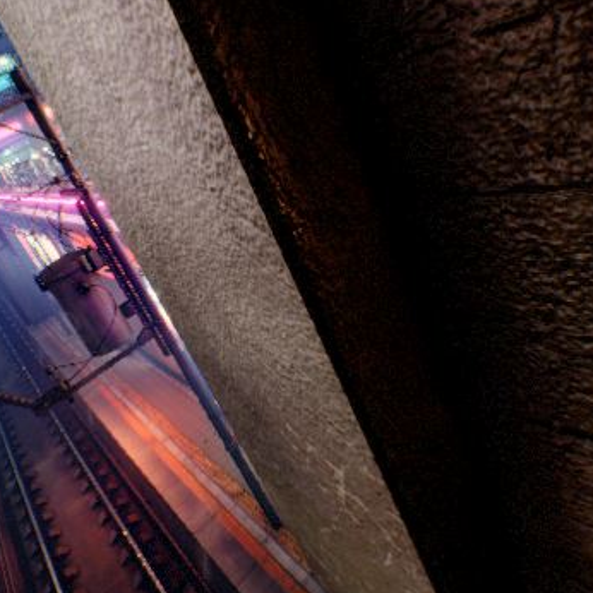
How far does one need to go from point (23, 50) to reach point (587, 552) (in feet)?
9.61

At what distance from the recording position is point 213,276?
2.07 m

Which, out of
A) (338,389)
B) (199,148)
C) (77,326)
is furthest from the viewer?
(77,326)

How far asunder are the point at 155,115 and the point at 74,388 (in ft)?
26.9

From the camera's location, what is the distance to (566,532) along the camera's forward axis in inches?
79.4

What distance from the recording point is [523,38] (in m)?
1.13

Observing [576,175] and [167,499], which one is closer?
[576,175]

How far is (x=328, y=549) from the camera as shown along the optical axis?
10.5ft

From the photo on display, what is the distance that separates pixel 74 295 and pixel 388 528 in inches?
286

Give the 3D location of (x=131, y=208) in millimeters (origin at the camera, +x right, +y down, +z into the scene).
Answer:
(-745, -397, 2367)

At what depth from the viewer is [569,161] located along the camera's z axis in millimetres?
1228

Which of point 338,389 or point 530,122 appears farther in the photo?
point 338,389

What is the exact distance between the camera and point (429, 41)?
4.11ft

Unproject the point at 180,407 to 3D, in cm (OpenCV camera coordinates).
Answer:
(-374, 346, 1731)

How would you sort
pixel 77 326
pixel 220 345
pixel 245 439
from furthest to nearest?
pixel 77 326
pixel 245 439
pixel 220 345

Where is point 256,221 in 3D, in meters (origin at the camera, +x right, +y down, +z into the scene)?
(-0.12, -0.21, 1.54)

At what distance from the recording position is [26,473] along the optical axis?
64.9ft

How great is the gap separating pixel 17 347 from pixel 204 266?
34.4 m

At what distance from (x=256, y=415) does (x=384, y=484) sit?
94 centimetres

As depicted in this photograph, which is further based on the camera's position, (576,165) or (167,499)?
(167,499)

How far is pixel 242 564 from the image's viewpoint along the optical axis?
1145cm

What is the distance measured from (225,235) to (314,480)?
1381 millimetres

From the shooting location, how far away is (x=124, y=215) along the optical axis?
8.24ft
